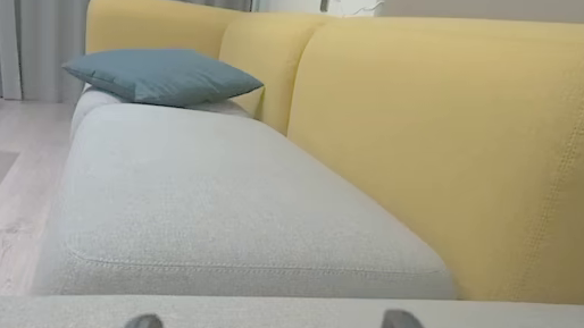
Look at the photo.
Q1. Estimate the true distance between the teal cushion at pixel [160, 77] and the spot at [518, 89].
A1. 116 centimeters.

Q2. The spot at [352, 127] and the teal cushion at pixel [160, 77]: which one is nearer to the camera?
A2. The spot at [352, 127].

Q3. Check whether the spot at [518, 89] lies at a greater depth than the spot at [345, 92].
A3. No.

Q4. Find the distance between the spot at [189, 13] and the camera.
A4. 287 centimeters.

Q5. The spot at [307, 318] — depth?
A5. 46 centimeters.

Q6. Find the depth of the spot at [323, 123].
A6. 145 centimeters.

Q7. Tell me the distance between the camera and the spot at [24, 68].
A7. 349 centimeters.

